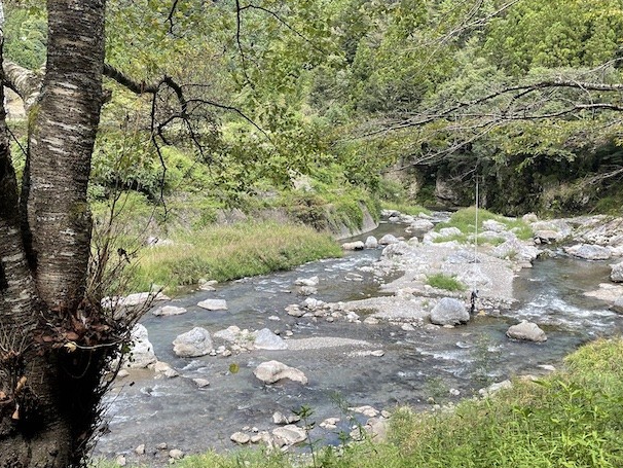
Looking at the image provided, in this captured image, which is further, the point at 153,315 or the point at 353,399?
the point at 153,315

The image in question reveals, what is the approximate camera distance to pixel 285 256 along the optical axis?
1768 centimetres

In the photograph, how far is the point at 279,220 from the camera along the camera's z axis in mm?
21670

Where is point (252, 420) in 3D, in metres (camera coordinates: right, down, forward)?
(-0.86, 2.72, 6.83)

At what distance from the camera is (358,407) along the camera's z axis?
7201mm

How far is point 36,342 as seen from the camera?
2472 millimetres

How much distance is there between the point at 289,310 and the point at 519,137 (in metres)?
8.66

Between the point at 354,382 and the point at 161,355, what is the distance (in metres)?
3.80

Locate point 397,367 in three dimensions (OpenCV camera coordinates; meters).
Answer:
(1.62, 2.53, 8.83)

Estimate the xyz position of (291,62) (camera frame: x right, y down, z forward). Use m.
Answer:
(-0.17, -1.44, 4.13)

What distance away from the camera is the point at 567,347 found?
9.62m

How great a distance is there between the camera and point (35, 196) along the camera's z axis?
8.15 ft

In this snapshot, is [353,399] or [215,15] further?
[353,399]

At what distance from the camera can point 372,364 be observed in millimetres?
8978

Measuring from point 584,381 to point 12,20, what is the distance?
338 inches

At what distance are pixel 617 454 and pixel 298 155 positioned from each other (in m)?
3.04

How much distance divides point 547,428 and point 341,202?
21.5 meters

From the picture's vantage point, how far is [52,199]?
2.49 meters

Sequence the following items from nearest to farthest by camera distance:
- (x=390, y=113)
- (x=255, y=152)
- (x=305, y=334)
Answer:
(x=255, y=152), (x=390, y=113), (x=305, y=334)

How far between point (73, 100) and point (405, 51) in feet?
10.2

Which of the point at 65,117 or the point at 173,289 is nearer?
the point at 65,117

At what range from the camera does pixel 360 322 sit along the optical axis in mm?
11549

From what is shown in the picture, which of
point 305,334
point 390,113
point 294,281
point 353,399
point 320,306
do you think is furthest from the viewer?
point 294,281
